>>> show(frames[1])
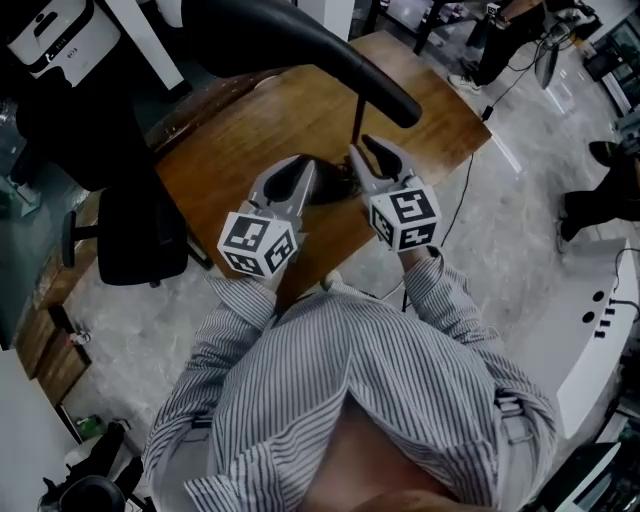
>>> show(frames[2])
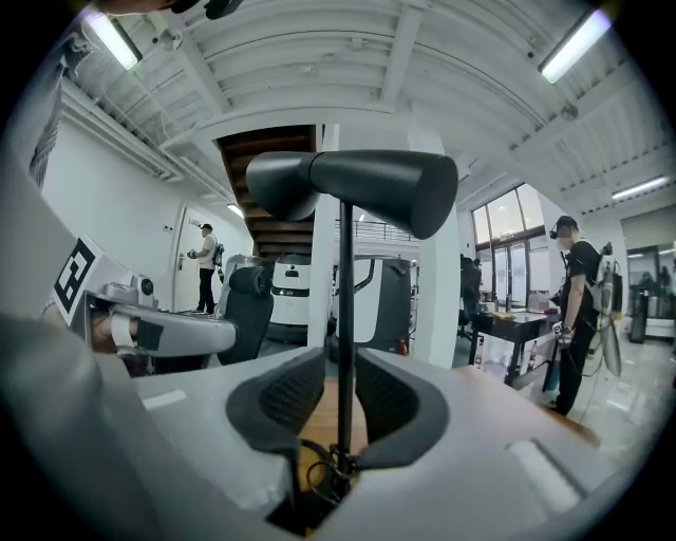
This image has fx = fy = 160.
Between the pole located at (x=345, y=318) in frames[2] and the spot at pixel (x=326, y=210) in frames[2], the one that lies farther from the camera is the spot at pixel (x=326, y=210) in frames[2].
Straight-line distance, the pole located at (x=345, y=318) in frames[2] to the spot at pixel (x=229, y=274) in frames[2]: 7.6 feet.
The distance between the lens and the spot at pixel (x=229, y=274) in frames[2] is 6.3 feet.
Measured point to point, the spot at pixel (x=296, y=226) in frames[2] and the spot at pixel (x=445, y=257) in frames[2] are 7.2 feet apart.
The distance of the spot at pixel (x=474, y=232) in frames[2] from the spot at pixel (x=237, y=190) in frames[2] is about 29.9 feet.
